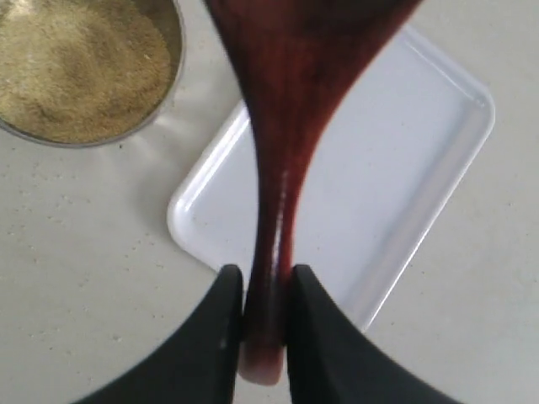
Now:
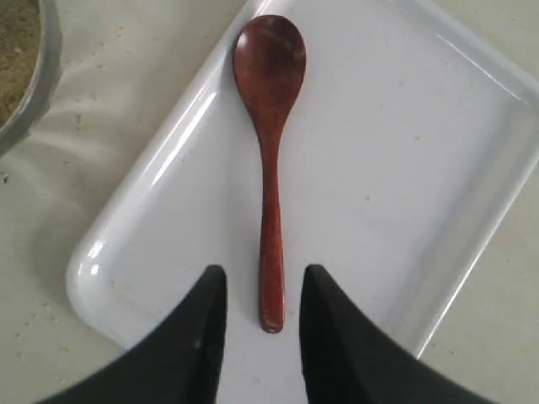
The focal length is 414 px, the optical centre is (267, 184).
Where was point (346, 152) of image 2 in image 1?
[356, 134]
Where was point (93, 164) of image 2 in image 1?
[183, 136]
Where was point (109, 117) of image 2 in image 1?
[194, 103]
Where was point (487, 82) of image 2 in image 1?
[451, 88]
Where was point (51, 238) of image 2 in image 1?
[153, 188]
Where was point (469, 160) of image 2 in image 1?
[438, 142]
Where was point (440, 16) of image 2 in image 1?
[422, 41]
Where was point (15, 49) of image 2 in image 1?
[149, 55]
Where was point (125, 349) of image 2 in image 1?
[202, 267]
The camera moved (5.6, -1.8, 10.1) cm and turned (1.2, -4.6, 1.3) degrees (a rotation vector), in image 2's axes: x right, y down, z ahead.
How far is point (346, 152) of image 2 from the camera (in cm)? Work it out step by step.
Same point in image 1: (356, 134)
Lens distortion: small
Corrected for the turn = (356, 134) rotated by (-1.2, 4.6, -1.3) degrees = (390, 139)
Disparity in x = 390 - 346 = 44 px
Pixels from centre = 390 - 267 = 123 px
Depth = (focal length · move right - pixels from centre · move ahead) / disparity = (414 · 5.6 - 123 · 10.1) / 44 = (2318.4 - 1242.3) / 44 = 1076.1 / 44 = 24.5 cm
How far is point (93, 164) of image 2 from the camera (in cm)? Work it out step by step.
Same point in image 1: (183, 136)
Lens distortion: small
Corrected for the turn = (183, 136) rotated by (-1.2, 4.6, -1.3) degrees = (216, 147)
Disparity in x = 216 - 93 = 123 px
Pixels from centre = 216 - 267 = -51 px
Depth = (focal length · move right - pixels from centre · move ahead) / disparity = (414 · 5.6 - (-51) · 10.1) / 123 = (2318.4 - (-515.1)) / 123 = 2833.5 / 123 = 23.0 cm
